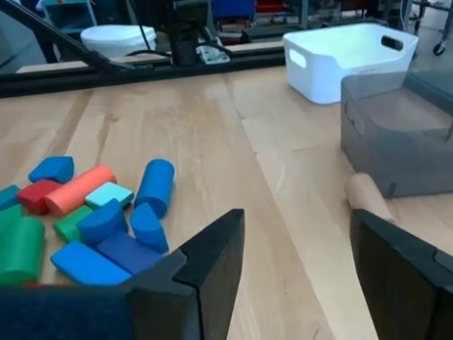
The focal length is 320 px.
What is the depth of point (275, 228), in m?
0.295
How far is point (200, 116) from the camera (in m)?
0.485
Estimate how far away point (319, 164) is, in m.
0.376
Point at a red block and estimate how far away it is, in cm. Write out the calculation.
Pixel: (31, 196)
Opposite edges: (28, 209), (44, 179)
Apparent size = √((44 − 28)² + (209 − 179)²) = 34 px
Physical size ≈ 3.4 cm
Distance from the camera = focal length × physical size ÷ apparent size = 320 × 3.4 ÷ 34 = 32.0 cm
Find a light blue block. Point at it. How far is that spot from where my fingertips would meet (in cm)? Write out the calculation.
Where the fingertips would meet: pixel (297, 219), depth ≈ 10.9 cm
Light blue block: pixel (110, 191), depth ≈ 31.6 cm
Forward = object depth − fingertip depth = 31.6 − 10.9 = 20.7 cm
Right of the fingertips ≈ -16.7 cm
Down from the fingertips ≈ 0.8 cm
Total distance = √(forward² + right² + down²) = √(20.7² + (-16.7)² + 0.8²) = 26.6 cm
